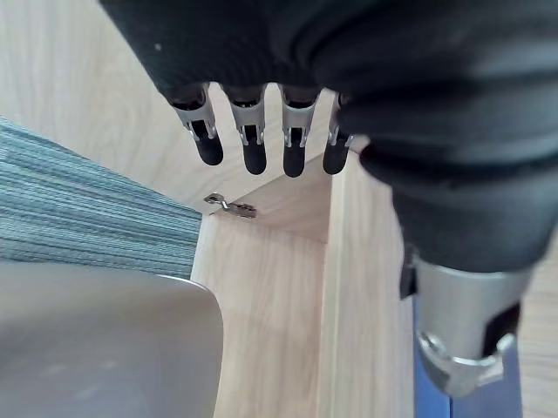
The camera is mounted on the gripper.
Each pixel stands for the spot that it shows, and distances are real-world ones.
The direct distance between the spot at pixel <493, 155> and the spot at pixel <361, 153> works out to 1.1 inches.
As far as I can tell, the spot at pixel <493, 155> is 1.5 inches from the camera.
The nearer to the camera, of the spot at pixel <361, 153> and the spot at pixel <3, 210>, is the spot at pixel <361, 153>.
